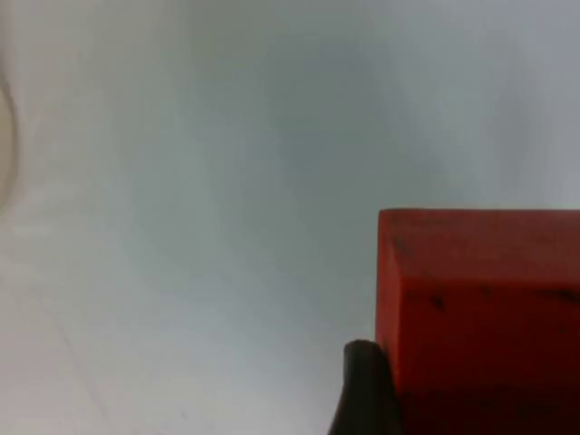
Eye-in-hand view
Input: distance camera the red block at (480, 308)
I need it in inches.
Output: 3 in
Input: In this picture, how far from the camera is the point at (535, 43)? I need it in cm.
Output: 23 cm
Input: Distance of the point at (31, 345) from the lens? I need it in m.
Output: 0.24 m
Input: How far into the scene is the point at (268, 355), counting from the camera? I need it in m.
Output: 0.24 m
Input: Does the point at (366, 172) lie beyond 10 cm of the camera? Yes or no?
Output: Yes
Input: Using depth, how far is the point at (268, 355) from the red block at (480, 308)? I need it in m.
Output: 0.16 m
